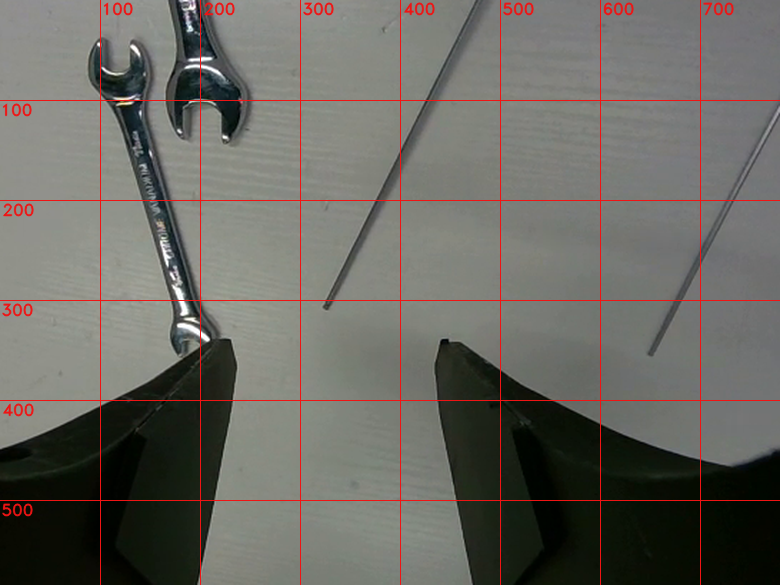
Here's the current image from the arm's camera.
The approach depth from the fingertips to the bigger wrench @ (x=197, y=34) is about 12.0 cm.
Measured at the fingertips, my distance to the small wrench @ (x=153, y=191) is 12.0 cm.
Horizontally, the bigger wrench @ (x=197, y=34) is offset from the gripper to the left.
